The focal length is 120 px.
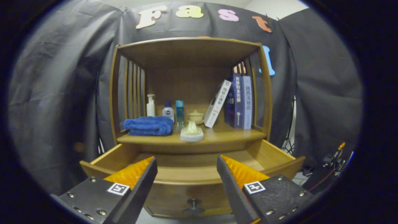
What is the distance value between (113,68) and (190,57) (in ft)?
1.129

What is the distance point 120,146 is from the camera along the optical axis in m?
0.327

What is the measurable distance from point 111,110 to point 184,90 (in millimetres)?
446

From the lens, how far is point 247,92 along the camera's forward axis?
47.8cm

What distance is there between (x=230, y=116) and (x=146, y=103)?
47.2 centimetres

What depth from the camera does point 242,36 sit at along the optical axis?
0.782 m

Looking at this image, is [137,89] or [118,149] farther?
[137,89]

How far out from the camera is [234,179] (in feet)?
0.280

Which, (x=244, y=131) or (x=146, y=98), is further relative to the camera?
(x=146, y=98)

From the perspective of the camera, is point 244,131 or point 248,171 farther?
point 244,131

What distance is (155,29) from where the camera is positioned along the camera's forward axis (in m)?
0.713

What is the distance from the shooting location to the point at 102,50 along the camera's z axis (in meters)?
0.558

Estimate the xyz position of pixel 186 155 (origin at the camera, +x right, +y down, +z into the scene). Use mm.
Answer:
(-49, 208, 474)

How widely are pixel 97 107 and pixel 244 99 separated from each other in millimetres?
850

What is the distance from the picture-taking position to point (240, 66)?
2.020 feet

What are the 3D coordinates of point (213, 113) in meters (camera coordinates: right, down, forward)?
(0.065, 0.005, 0.537)

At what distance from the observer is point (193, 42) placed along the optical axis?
1.210ft
